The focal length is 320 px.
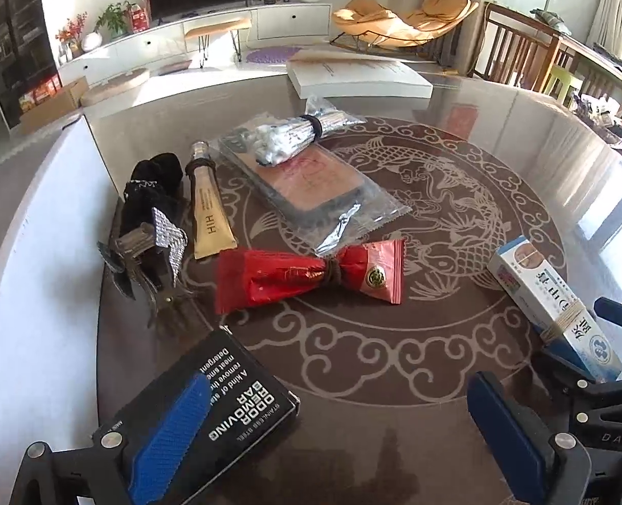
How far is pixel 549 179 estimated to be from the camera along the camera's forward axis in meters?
0.310

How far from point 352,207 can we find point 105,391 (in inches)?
9.05

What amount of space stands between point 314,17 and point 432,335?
282.1 centimetres

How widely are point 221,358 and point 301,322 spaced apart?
0.056m

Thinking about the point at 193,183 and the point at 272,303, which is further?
the point at 193,183

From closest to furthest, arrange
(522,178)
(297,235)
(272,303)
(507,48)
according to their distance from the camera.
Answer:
(272,303)
(297,235)
(522,178)
(507,48)

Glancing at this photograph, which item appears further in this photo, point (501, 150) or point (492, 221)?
point (501, 150)

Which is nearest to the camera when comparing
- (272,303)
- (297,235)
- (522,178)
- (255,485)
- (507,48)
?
(255,485)

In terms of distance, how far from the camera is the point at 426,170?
29.5 centimetres

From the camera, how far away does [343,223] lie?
0.244 metres

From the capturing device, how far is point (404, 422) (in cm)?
15.1

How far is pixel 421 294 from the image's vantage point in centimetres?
20.4

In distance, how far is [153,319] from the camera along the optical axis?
0.192 meters

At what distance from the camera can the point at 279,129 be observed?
254 mm

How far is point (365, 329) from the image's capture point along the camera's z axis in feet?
0.618

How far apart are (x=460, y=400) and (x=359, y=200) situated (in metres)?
0.173

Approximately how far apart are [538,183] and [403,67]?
0.965ft

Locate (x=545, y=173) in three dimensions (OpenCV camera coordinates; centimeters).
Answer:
(30.0, -11.2, 31.8)

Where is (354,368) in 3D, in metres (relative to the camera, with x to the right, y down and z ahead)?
(0.025, 0.067, 0.172)

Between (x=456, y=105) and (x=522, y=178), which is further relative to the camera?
(x=456, y=105)

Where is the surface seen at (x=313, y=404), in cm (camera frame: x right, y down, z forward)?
(0.1, 8.3, 15.9)

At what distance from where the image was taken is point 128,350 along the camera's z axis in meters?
0.177

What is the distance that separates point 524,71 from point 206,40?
2.311 meters
